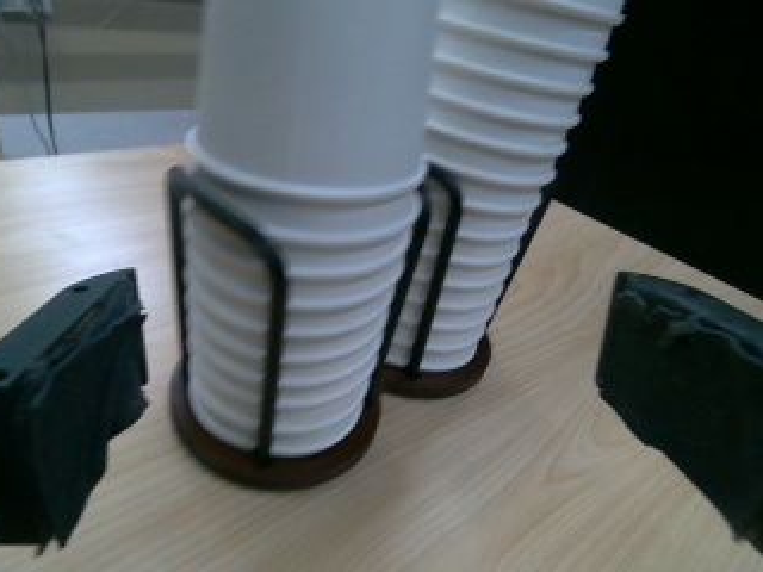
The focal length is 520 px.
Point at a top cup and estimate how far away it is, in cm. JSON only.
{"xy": [313, 65], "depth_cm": 14.4}
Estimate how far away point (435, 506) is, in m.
0.235
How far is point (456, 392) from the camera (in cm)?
29.5
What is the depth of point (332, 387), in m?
0.212
